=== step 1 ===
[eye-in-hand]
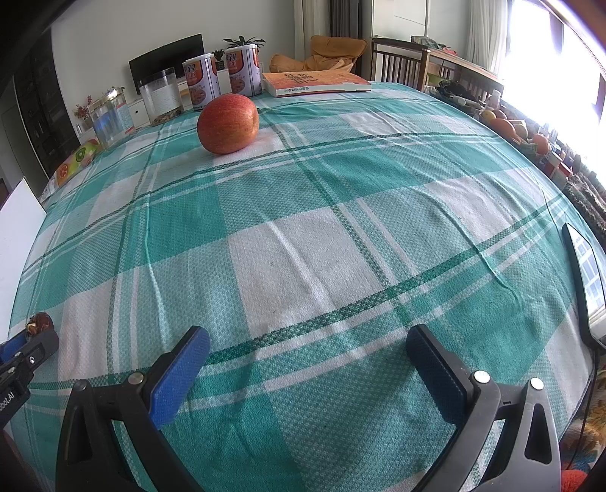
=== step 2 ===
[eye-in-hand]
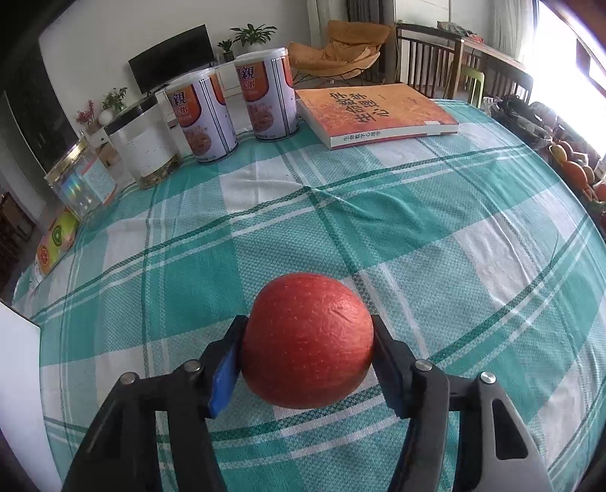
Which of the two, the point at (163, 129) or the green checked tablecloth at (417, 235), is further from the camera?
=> The point at (163, 129).
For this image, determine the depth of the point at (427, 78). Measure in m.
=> 1.201 m.
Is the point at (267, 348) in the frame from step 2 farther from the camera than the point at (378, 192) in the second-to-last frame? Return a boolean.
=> False
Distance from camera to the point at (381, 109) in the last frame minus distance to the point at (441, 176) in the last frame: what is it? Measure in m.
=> 0.044 m.
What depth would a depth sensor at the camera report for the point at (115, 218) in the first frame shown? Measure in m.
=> 0.175 m.
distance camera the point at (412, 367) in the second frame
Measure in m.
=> 0.074 m.
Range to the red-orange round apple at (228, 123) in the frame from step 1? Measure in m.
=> 0.184 m.
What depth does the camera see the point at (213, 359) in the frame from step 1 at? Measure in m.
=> 0.103 m.
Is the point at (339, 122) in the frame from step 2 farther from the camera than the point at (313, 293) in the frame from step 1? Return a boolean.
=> True
